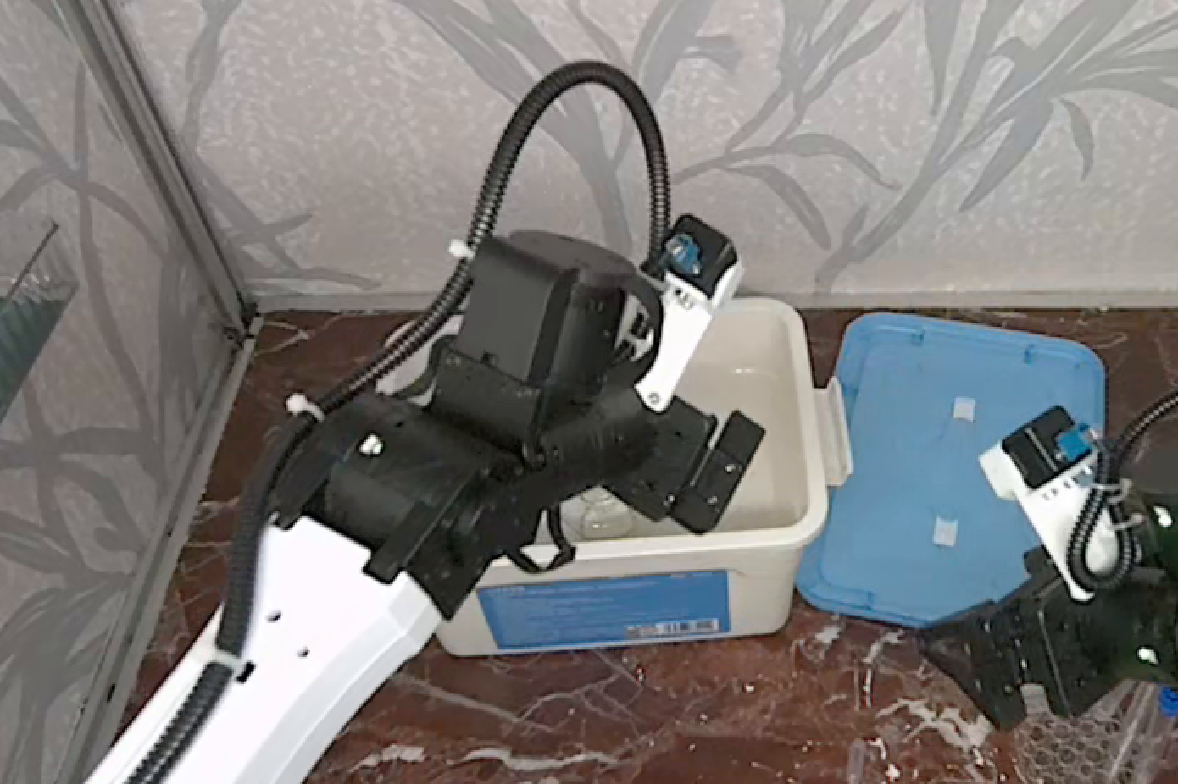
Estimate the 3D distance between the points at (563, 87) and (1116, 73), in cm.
69.3
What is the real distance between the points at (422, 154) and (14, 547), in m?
0.468
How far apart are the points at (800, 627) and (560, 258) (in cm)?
54.9
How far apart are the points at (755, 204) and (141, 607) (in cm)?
65.2
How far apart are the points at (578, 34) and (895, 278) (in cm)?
40.2
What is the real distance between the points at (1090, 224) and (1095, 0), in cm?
25.1
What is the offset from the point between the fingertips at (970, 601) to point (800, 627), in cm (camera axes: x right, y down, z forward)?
-9.3, 6.3, 28.1
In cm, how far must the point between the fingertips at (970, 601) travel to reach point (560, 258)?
33.6
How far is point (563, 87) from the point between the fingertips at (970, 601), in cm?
37.5
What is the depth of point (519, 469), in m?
0.510
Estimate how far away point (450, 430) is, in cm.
49.7
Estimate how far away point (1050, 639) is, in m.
0.621
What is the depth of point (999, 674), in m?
0.625
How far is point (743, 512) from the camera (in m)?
1.079
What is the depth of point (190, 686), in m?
0.442
